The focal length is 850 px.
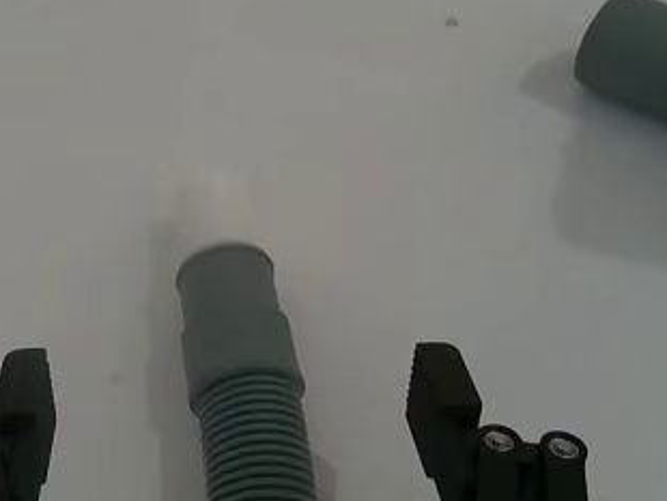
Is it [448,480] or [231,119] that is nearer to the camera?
[448,480]

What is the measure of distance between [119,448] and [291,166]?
96 mm

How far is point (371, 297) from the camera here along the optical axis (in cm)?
22.1

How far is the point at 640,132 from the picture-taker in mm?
259

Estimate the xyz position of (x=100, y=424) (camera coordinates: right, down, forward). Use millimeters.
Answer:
(-56, 42, 198)

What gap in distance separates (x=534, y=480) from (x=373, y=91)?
15.2 cm

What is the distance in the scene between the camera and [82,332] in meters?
0.214

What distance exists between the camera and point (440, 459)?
0.497 feet

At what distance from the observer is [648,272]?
229 mm

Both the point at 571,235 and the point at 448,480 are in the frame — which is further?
the point at 571,235

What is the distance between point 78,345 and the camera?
212 mm

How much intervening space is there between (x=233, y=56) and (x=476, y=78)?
7.7 centimetres

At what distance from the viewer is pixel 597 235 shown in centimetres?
23.6

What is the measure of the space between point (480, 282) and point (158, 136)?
10.5 centimetres

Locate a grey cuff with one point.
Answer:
(226, 310)

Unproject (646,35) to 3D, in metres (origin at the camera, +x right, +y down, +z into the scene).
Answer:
(0.086, -0.060, 0.253)

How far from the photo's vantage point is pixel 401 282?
22.4 centimetres
